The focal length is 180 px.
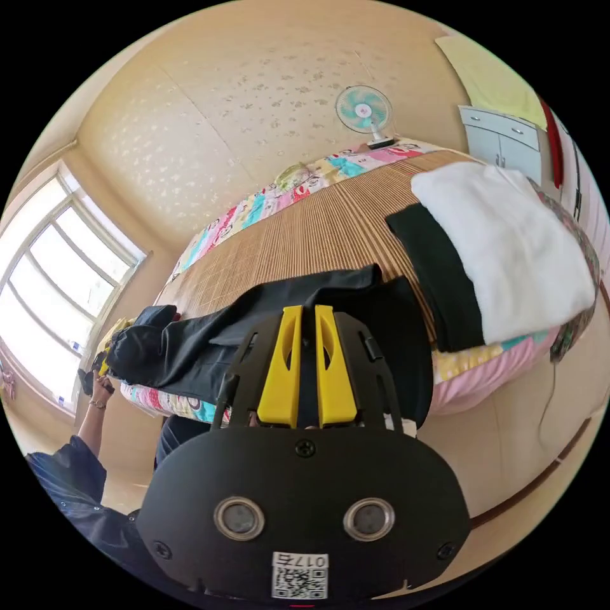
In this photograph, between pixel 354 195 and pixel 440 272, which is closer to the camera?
pixel 440 272

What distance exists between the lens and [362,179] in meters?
0.72

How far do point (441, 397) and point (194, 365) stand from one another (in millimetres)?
627

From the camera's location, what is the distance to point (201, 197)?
4.980ft

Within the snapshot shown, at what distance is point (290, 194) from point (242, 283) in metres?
0.83

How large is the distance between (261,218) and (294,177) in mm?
452

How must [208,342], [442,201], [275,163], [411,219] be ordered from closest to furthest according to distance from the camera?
1. [442,201]
2. [411,219]
3. [208,342]
4. [275,163]

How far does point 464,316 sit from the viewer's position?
0.21 metres

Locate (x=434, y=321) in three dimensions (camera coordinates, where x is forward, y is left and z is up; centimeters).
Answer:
(23.7, -20.4, -1.7)

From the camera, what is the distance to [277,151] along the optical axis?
123.3 cm

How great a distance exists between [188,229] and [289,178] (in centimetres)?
146.3

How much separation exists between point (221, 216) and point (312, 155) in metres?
1.14

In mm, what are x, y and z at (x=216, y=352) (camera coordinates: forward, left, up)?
(456, 250, -118)

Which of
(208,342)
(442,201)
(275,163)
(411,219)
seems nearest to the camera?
(442,201)

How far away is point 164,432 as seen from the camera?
485 millimetres

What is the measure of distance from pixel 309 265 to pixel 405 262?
272 mm

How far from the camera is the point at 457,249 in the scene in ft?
0.78

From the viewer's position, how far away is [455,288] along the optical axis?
0.23 metres

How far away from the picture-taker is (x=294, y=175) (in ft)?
3.73

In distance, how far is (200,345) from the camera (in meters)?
0.48

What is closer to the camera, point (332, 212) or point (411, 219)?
point (411, 219)

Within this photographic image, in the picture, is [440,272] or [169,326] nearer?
[440,272]

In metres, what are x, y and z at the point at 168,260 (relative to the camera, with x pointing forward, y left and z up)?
(1.889, 1.800, 0.656)
